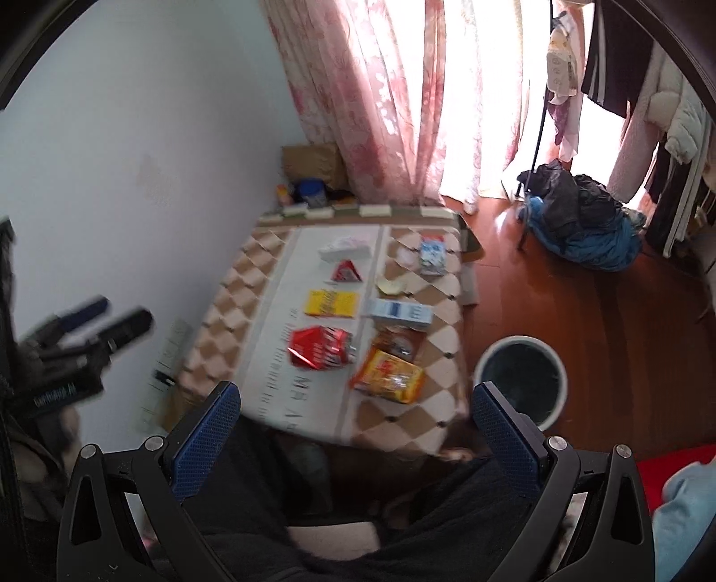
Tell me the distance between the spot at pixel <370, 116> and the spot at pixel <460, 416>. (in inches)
42.2 inches.
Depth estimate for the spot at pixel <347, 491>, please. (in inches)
28.0 inches.
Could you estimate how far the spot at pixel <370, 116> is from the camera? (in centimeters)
92.1 centimeters.
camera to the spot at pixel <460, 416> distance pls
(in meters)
0.455 meters.
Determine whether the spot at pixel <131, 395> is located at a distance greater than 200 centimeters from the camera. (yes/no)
No.
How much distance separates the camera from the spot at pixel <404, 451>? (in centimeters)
39.5 centimeters.
